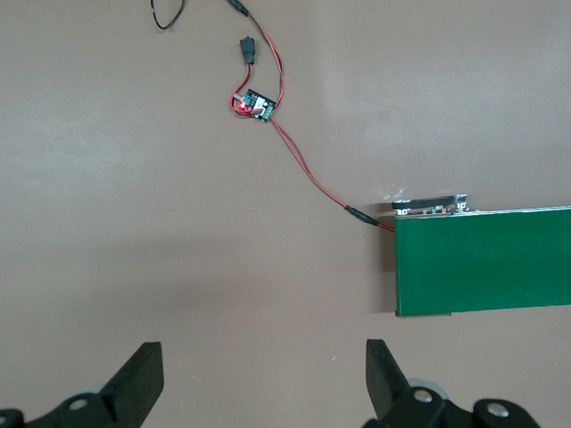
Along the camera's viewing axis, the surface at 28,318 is 23.8 in out.
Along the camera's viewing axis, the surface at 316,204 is 22.5 in out.
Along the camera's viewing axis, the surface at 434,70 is 21.3 in out.
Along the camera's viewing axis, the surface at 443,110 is 21.6 in out.
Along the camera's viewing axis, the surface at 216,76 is 21.5 in out.
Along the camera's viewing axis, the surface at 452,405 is 4.2 in out.
